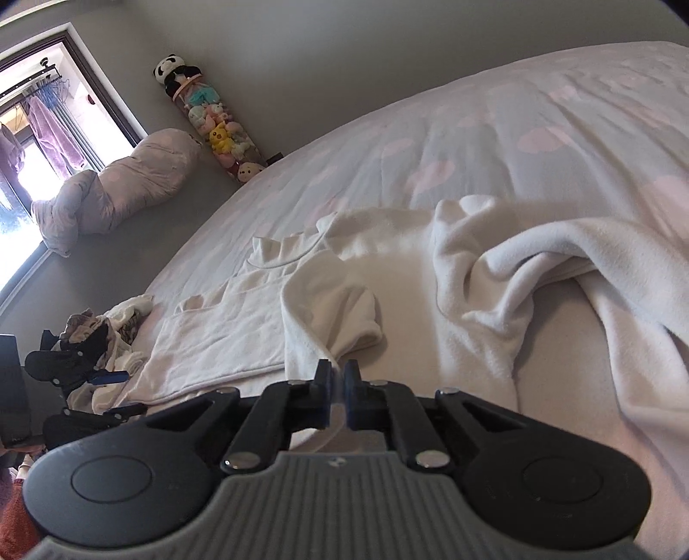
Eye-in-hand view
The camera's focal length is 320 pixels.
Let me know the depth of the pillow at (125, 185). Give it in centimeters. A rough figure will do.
about 135 centimeters
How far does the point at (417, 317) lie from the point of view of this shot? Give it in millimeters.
about 207 millimeters
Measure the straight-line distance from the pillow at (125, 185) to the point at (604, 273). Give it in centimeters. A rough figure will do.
about 182 centimeters
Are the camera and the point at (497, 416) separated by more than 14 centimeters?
no
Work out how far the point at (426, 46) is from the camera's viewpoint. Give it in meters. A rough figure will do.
about 1.24 meters
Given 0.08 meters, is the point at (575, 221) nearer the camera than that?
no
